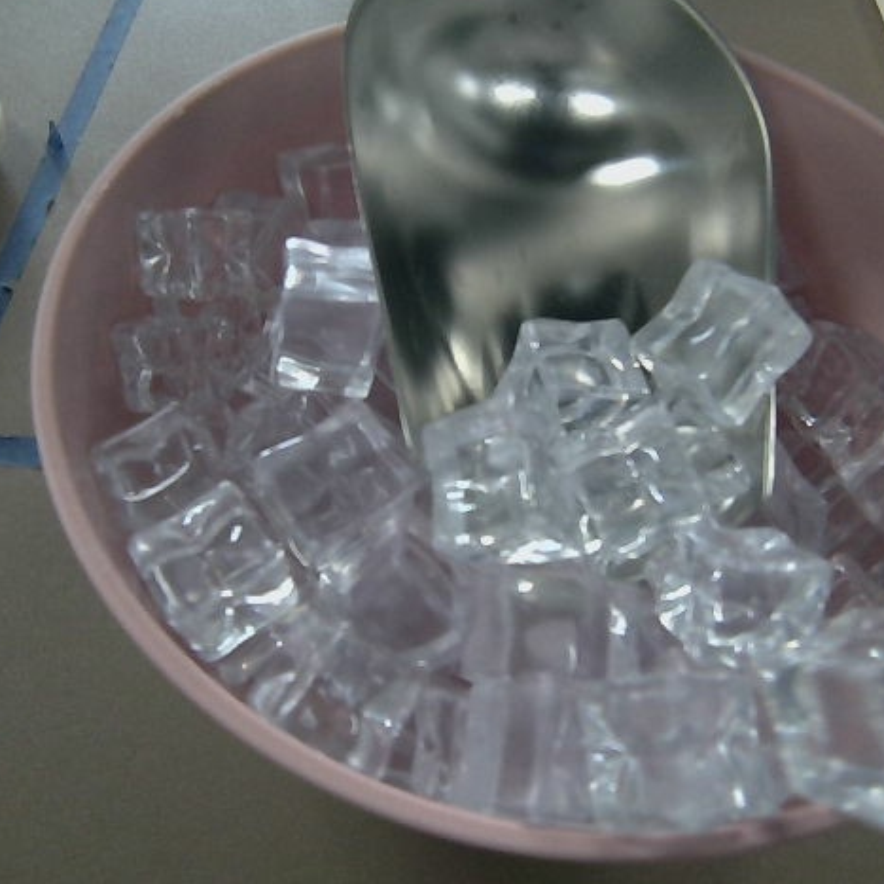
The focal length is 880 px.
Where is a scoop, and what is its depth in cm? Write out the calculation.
Location: (557, 131)
Edge pixels: (364, 214), (765, 137)
Apparent size = √((765 - 364)² + (214 - 137)²) = 408 px
Real size ≈ 9.5 cm
Depth = focal length · real size / apparent size = 880 · 9.5 / 408 = 20.5 cm
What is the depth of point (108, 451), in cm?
16.0
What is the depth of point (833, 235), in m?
0.232
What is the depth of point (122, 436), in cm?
16.6
